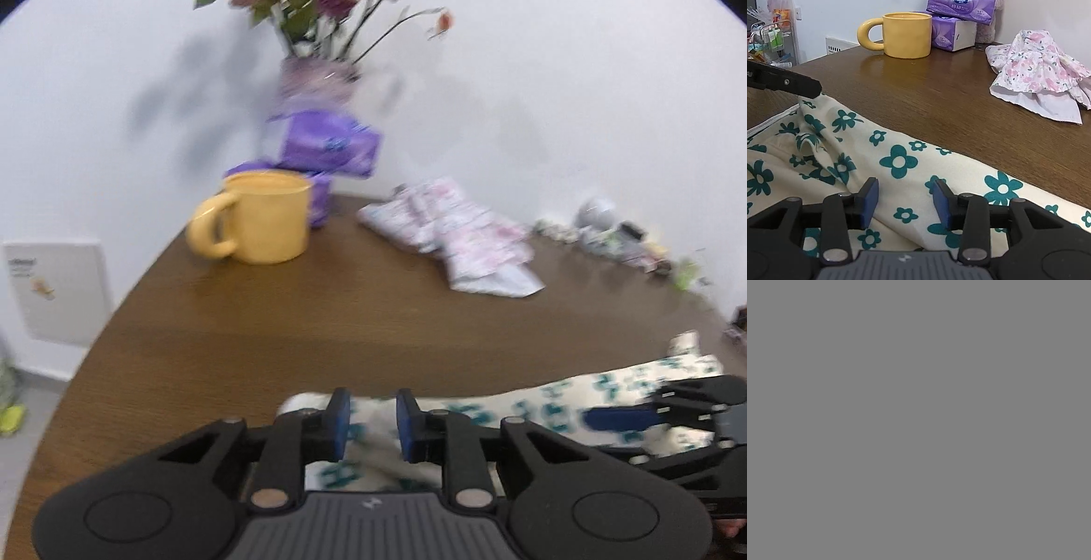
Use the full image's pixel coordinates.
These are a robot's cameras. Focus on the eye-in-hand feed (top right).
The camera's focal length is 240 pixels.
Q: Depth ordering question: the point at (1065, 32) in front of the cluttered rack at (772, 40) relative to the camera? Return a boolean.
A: True
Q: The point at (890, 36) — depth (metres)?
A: About 0.411 m from the camera.
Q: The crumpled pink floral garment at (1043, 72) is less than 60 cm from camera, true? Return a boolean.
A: True
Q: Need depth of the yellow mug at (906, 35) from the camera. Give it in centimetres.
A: It's 40.1 cm away.
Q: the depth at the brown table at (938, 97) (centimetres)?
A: 30.6 cm.
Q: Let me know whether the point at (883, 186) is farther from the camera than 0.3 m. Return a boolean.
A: False
